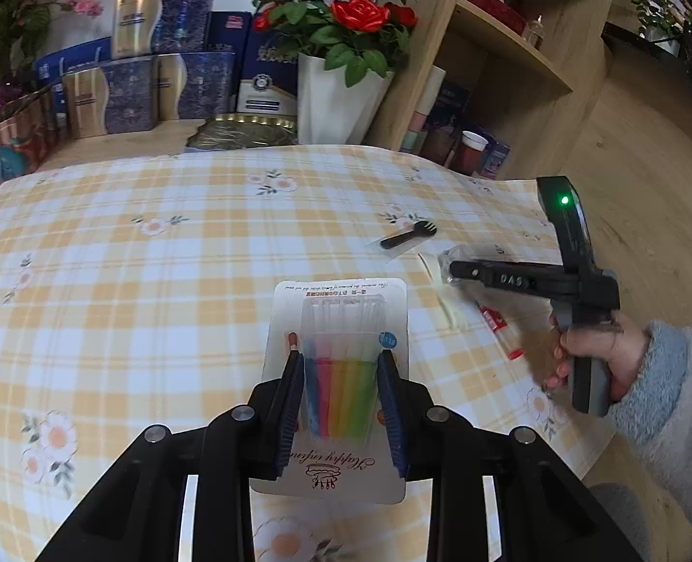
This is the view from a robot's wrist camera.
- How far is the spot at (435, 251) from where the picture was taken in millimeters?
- 364 millimetres.
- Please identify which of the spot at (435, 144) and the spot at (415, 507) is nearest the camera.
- The spot at (415, 507).
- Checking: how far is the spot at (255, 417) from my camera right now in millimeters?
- 76 millimetres.
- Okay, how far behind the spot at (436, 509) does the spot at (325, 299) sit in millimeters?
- 99 millimetres.
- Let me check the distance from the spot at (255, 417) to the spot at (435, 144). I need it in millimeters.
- 683 millimetres.
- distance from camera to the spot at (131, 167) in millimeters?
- 320 millimetres.
